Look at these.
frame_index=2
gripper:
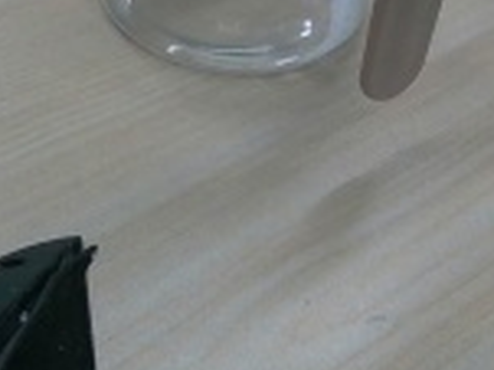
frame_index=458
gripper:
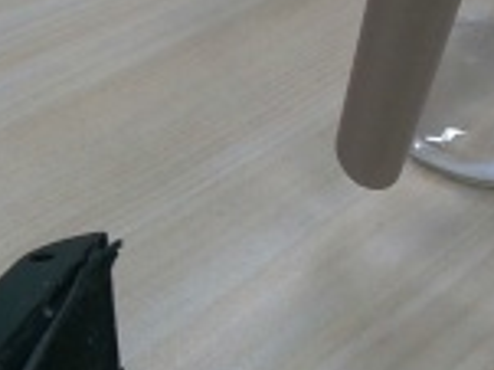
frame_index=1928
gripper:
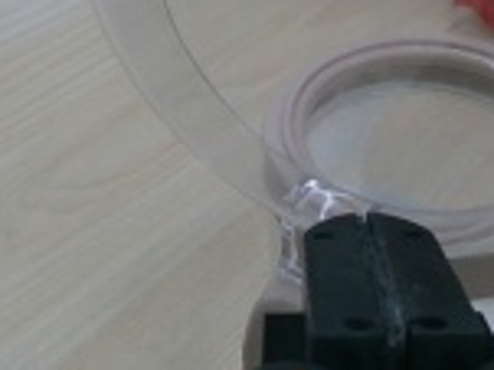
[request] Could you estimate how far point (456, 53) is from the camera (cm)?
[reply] 18.1 cm
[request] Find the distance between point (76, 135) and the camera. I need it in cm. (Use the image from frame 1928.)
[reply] 30.5 cm
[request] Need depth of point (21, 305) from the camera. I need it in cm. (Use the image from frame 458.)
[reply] 7.8 cm
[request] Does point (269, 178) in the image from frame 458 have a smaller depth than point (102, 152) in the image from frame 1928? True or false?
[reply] true
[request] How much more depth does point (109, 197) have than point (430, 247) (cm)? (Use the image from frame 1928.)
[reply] 17.1 cm
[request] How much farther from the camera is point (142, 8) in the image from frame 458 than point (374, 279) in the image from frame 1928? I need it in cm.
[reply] 14.4 cm
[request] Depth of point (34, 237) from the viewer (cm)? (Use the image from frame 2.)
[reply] 15.2 cm
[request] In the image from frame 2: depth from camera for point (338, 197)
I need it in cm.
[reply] 16.7 cm
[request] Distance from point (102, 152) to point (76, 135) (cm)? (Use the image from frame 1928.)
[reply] 1.7 cm
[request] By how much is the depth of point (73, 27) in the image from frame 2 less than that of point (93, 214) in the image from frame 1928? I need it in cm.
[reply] 7.7 cm
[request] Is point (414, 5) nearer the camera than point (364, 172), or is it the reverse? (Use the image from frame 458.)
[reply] point (414, 5)
